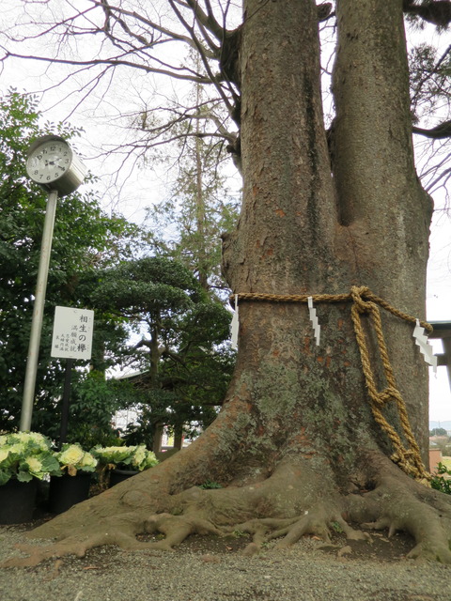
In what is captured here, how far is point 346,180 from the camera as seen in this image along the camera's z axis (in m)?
3.37

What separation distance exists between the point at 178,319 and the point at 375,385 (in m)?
3.84

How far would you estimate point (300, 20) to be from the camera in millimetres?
3428

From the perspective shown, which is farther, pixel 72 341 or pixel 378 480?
pixel 72 341

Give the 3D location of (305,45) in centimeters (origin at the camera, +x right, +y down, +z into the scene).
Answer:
(59, -187, 340)

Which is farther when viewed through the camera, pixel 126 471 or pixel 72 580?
pixel 126 471

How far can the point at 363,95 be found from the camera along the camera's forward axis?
3.41 meters

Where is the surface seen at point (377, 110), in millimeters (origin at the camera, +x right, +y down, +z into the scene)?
(1102, -1382, 3359)

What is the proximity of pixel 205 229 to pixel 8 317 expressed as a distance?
9.32 m

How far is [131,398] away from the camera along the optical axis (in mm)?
5004

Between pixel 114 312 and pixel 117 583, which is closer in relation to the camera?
pixel 117 583

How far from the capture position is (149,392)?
18.3 ft

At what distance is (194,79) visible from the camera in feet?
17.8

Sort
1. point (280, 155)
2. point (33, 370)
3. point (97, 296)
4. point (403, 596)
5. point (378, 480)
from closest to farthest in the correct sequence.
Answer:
point (403, 596) → point (378, 480) → point (280, 155) → point (33, 370) → point (97, 296)

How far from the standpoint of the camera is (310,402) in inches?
104

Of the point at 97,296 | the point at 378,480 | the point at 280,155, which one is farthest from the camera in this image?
the point at 97,296

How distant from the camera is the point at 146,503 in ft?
7.48

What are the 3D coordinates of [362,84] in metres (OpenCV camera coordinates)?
(1.02, -1.61, 3.44)

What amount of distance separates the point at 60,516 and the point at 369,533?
5.02ft

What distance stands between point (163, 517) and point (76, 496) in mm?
1353

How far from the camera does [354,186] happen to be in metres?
3.29

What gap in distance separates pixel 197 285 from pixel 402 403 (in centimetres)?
430

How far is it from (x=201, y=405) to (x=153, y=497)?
3653mm
